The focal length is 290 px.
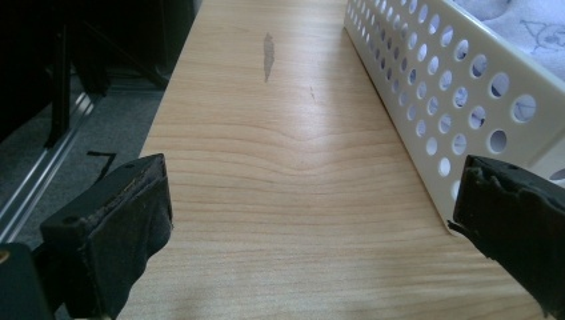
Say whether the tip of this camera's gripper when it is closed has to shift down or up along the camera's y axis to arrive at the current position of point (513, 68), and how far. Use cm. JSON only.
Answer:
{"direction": "up", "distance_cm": 3.4}

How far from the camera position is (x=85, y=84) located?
3.993ft

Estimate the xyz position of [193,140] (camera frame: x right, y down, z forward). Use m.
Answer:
(-0.053, -0.012, 0.171)

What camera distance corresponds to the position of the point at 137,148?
1058 millimetres

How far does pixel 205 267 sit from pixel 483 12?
22.1 centimetres

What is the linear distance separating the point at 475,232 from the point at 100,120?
1.33 meters

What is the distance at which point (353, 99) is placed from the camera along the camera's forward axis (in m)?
0.22

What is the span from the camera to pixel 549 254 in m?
0.06

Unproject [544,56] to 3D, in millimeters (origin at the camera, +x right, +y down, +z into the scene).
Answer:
(136, -54, 149)

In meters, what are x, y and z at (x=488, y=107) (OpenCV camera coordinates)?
(0.083, -0.021, 0.115)

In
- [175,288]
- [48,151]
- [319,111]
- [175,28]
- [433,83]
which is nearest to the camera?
[175,288]

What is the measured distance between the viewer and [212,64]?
23.5cm

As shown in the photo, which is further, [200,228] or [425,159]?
[425,159]

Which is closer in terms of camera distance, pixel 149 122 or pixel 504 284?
pixel 504 284

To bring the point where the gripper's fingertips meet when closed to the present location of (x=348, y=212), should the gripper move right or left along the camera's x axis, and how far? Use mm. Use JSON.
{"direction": "right", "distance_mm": 24}

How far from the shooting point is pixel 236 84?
21.8 cm

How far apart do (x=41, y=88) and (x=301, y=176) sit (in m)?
1.23

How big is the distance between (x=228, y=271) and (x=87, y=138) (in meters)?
1.20

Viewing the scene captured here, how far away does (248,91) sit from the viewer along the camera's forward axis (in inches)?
8.39

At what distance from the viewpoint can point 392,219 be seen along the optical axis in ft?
0.48

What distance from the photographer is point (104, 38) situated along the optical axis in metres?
1.11

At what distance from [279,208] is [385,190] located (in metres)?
0.06

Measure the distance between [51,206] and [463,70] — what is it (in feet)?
3.55

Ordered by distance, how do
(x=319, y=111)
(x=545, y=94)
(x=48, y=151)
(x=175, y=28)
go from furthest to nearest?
(x=175, y=28) → (x=48, y=151) → (x=319, y=111) → (x=545, y=94)

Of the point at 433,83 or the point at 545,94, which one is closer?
the point at 545,94

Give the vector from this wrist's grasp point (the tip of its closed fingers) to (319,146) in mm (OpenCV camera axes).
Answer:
(13, -11, 68)

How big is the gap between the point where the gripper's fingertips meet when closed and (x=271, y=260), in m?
0.05
